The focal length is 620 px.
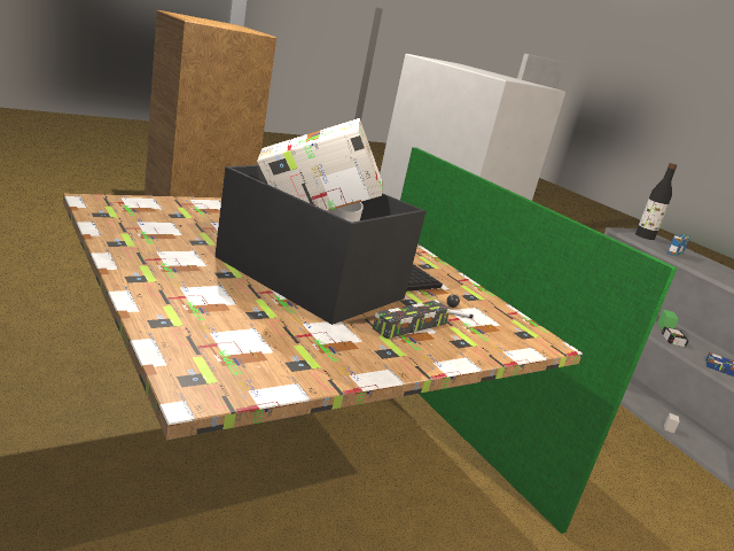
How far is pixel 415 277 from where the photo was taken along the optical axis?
5.134 ft

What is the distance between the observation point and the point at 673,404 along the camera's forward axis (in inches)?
99.05

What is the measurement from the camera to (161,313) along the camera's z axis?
1.171 metres

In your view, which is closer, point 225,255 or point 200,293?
point 200,293

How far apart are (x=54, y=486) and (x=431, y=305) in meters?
1.022

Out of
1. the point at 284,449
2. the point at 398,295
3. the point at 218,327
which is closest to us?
the point at 218,327

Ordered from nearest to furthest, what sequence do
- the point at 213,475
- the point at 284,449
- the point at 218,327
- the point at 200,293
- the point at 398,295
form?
the point at 218,327 → the point at 200,293 → the point at 398,295 → the point at 213,475 → the point at 284,449

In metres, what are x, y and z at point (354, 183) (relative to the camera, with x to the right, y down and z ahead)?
(-0.026, -0.196, 1.318)

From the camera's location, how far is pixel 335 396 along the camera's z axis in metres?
1.039

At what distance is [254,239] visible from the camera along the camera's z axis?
1.372 meters

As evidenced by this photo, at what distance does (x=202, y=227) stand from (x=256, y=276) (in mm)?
329

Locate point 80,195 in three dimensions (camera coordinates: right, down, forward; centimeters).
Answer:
(-77.0, -21.4, 166.8)

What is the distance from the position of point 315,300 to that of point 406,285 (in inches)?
10.25

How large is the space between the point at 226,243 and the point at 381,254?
0.377m

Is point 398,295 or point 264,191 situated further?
point 398,295

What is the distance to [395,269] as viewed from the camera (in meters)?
1.382

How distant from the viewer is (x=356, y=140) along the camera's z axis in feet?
4.136

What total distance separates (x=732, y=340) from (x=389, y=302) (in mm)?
1590

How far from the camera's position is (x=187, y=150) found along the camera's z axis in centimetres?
279.4

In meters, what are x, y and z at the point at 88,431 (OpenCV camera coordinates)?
(-0.770, 0.430, 1.716)

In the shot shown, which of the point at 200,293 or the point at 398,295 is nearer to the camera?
the point at 200,293

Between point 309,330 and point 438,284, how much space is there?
455mm

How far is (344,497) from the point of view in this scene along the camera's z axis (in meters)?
1.678
